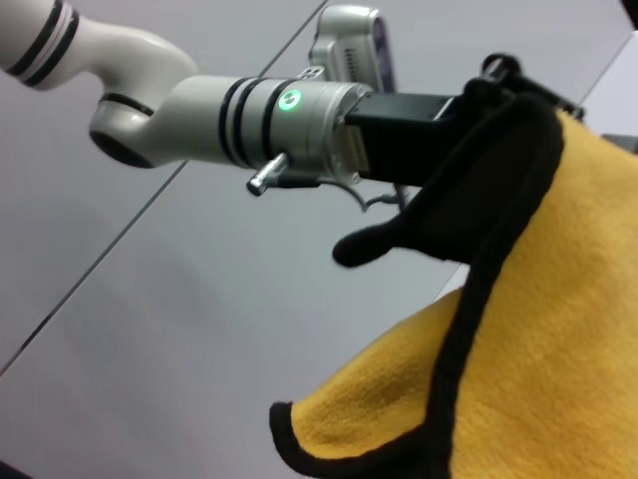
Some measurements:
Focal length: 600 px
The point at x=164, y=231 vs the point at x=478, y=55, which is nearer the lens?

The point at x=164, y=231.

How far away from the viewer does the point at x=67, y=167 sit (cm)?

63.7 centimetres.

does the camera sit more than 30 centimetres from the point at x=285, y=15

Yep.

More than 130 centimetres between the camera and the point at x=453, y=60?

Nope.

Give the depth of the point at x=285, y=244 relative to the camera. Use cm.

74.9 centimetres.

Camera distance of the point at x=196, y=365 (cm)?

73.1 centimetres.

